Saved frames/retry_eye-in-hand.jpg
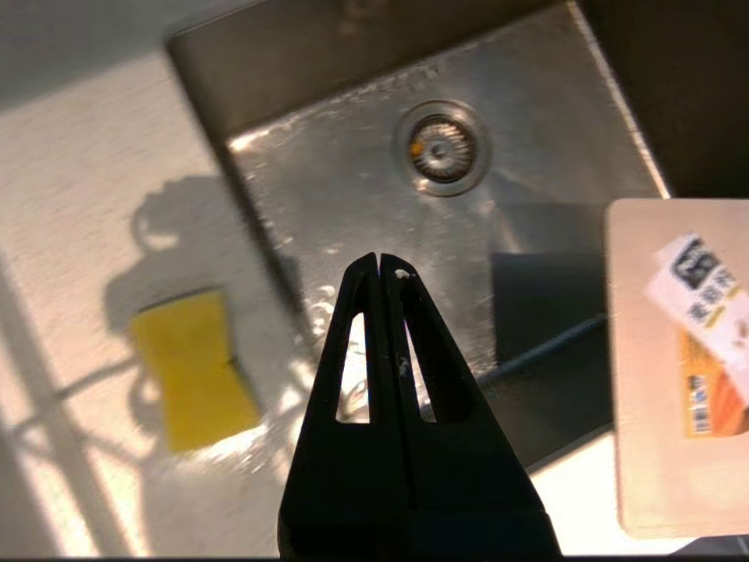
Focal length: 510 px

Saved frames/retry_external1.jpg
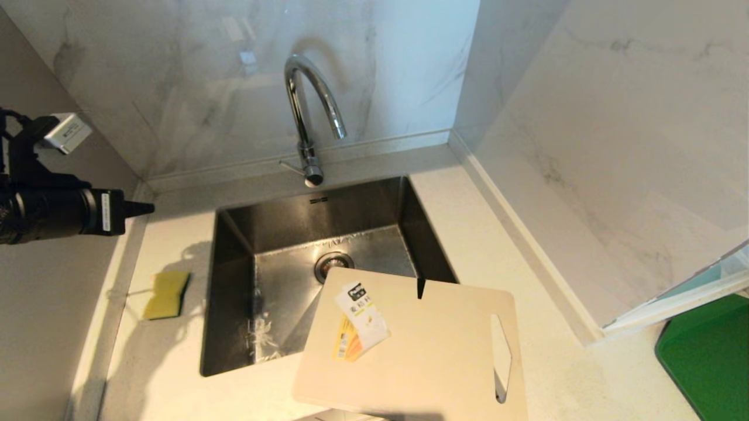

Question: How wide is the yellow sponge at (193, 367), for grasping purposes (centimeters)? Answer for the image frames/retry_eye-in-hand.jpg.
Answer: 5.1 centimetres.

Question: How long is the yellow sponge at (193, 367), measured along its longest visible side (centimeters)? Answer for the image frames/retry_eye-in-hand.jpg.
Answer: 9.5 centimetres.

